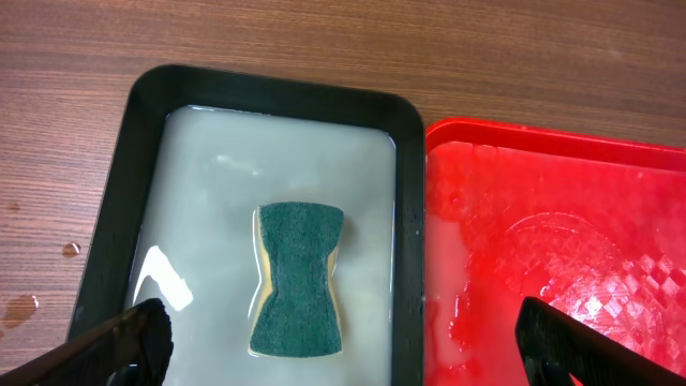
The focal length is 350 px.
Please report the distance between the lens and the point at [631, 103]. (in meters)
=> Approx. 0.318 meters.
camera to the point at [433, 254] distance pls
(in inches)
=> Approx. 9.9 inches.
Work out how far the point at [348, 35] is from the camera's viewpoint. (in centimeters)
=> Approx. 29.4 centimeters.
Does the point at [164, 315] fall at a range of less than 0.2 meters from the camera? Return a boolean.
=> True
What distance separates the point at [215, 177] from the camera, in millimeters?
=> Approx. 243 millimeters.
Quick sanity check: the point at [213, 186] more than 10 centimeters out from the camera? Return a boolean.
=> True
